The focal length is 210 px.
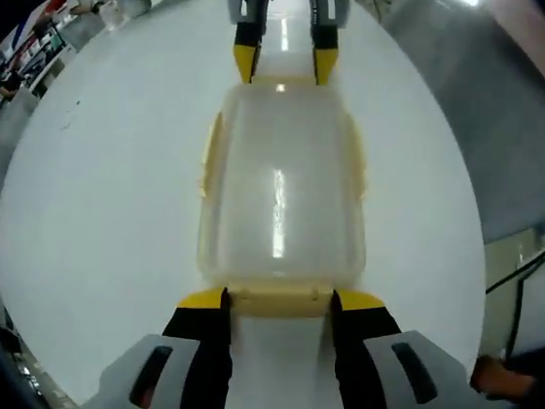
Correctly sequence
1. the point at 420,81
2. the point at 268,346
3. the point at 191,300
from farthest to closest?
the point at 420,81 > the point at 268,346 > the point at 191,300

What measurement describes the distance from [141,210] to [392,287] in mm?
202

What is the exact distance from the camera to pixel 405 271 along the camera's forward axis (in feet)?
0.41

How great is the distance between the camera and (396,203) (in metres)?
0.14

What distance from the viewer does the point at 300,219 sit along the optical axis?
5.43 inches

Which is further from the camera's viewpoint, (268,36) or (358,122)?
(268,36)

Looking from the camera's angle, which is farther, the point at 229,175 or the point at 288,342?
the point at 229,175

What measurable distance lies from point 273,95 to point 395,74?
0.17m

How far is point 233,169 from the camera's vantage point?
0.15 m

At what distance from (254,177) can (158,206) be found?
8.1cm

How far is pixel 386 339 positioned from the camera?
0.06 meters

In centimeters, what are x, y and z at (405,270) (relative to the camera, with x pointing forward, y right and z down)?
(12.4, 9.7, 5.0)

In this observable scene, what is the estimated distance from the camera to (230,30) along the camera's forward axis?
0.24 meters

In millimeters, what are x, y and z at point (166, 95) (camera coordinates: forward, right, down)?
(188, -121, -121)

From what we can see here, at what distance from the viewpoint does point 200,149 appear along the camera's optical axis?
6.33 inches

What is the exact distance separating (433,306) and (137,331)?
0.768 ft

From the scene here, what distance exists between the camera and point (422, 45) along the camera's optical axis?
22.1cm

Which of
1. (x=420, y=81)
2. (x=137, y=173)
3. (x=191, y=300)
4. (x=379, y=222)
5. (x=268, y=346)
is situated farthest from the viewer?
(x=420, y=81)

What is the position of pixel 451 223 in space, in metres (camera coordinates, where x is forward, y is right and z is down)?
(0.132, 0.158, 0.020)

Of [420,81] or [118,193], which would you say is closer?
[118,193]

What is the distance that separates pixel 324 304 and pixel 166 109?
22.3 cm

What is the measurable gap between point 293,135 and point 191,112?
104 millimetres

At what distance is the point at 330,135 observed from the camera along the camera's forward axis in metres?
0.16
